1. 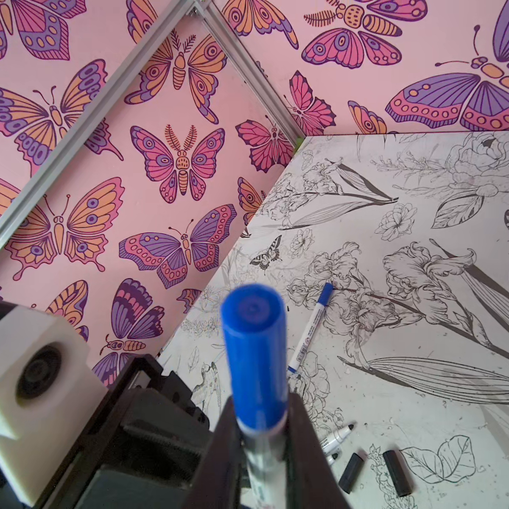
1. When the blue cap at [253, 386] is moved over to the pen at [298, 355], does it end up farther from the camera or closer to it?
farther
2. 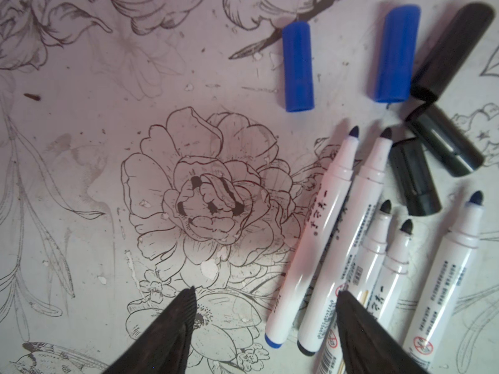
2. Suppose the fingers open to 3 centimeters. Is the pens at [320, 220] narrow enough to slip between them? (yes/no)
yes
